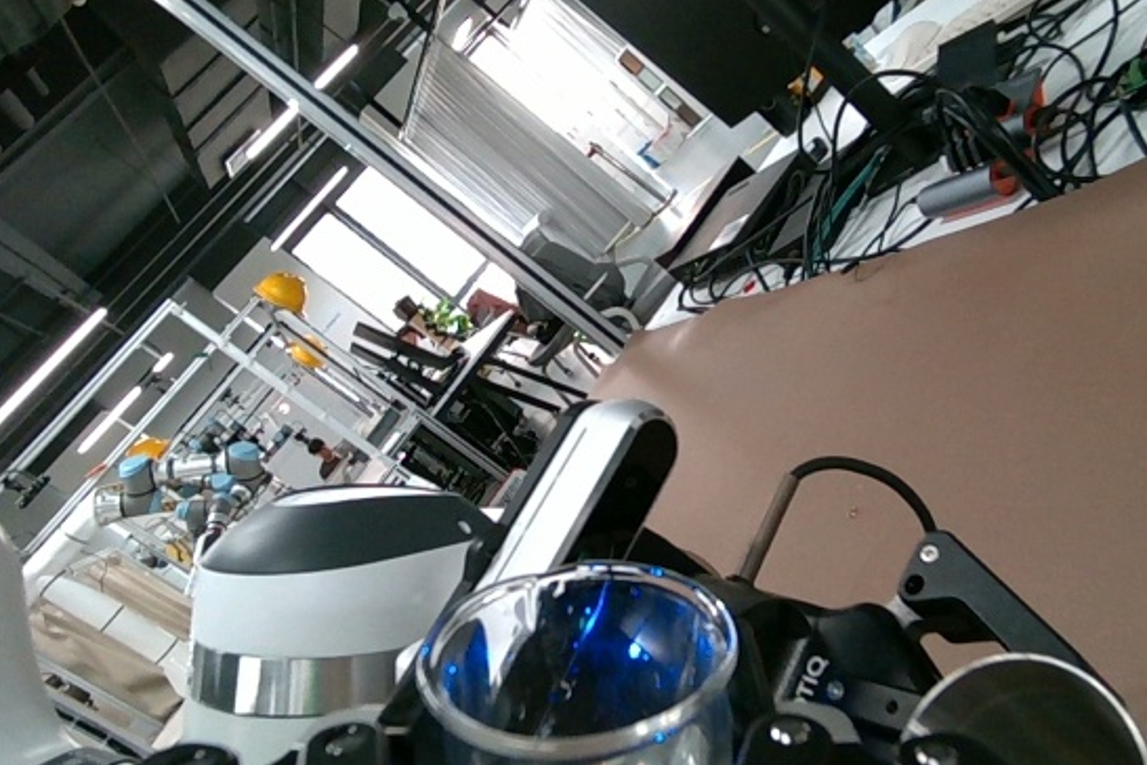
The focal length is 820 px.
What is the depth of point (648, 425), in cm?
24.4
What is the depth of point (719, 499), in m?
0.722
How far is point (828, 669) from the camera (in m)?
0.226
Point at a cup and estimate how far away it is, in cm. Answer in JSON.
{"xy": [576, 681], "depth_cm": 15.1}
